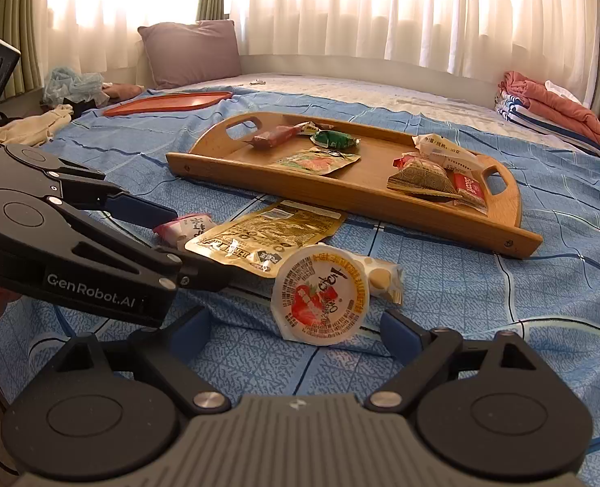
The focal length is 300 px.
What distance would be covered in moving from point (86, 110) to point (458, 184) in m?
1.060

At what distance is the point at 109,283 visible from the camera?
0.085 m

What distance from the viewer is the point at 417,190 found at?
9.26 inches

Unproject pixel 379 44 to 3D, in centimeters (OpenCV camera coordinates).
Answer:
(42.3, -105.6, 131.8)

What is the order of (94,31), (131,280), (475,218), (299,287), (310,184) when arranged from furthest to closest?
(94,31)
(310,184)
(475,218)
(299,287)
(131,280)

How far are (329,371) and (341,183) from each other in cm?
15.9

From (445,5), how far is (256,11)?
1.080 metres

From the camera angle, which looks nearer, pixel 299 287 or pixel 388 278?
pixel 299 287

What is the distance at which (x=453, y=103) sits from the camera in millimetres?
1144

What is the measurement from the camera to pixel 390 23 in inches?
48.16

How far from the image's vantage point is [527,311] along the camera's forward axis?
0.157 metres

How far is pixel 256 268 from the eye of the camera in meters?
0.158

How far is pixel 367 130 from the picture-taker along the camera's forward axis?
43.8 cm

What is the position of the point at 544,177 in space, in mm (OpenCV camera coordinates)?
(411, -109, 376)

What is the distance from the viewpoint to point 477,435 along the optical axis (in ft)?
0.134

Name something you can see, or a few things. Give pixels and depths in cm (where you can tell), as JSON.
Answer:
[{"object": "biscuit pack", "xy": [379, 274], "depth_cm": 17.0}, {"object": "pillow", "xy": [193, 50], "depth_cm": 126.0}, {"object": "wooden tray", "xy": [302, 187], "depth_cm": 25.7}, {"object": "orange tray", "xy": [169, 101]}, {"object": "strawberry jelly cup", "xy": [321, 293], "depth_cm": 14.0}]

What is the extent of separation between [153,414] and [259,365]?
85 millimetres

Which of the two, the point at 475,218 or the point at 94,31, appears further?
the point at 94,31
